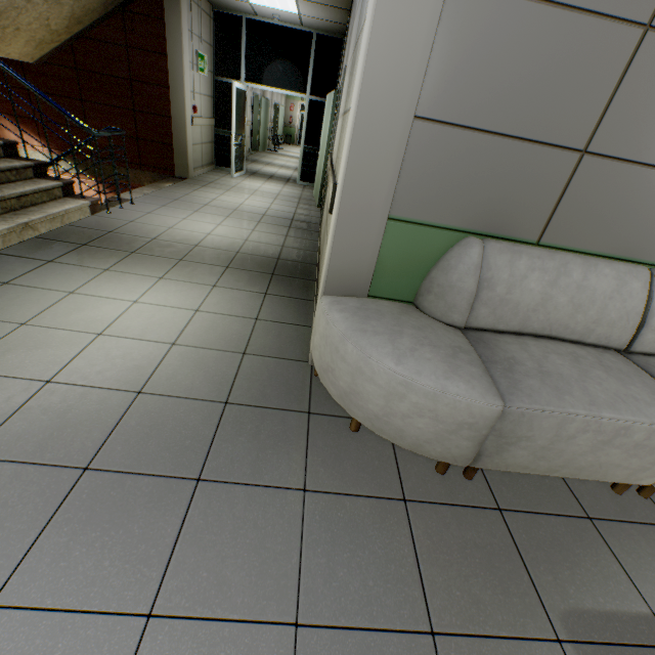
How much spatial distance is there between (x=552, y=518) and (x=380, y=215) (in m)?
1.83

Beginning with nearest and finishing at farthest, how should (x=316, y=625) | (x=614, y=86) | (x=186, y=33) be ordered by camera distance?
(x=316, y=625)
(x=614, y=86)
(x=186, y=33)

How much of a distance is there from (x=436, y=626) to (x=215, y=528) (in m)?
0.93

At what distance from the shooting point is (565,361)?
1.76 metres

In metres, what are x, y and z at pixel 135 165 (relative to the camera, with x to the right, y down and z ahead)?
(-4.18, -3.53, 7.13)

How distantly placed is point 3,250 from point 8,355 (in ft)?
5.93

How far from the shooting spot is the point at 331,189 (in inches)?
91.0

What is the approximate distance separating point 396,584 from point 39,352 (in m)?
2.37

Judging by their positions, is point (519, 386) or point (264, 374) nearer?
point (519, 386)

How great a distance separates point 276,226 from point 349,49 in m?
2.45

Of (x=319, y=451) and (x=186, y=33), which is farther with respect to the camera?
(x=186, y=33)

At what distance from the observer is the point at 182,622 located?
1106mm

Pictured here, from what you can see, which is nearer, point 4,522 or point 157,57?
point 4,522

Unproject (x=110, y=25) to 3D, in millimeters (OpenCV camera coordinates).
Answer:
(-3943, -5483, 5938)

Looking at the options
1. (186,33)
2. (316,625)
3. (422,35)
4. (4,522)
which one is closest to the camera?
(316,625)

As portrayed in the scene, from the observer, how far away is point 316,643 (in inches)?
44.1

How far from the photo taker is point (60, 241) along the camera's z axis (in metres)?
3.46

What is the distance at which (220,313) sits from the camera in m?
2.79

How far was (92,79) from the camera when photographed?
6.35 m

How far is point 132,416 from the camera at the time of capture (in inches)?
69.7

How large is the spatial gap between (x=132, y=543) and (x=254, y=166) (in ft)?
37.1

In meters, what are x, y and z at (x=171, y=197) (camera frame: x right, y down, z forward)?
(-2.72, -2.28, 5.71)

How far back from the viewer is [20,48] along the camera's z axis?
18.1 ft
